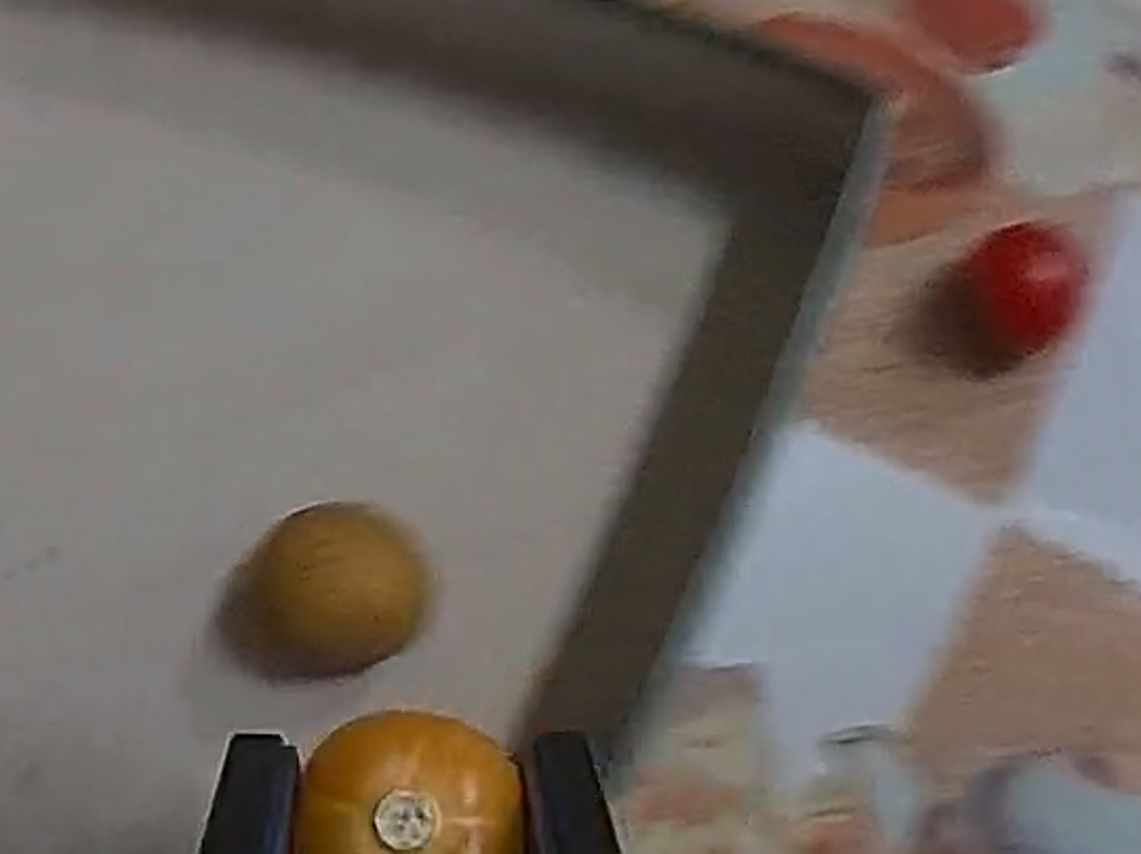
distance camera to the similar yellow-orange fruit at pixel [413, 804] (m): 0.103
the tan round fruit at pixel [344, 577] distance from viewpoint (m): 0.190
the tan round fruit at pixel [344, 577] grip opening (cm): 2.8
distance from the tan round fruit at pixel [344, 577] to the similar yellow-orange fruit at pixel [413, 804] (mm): 88
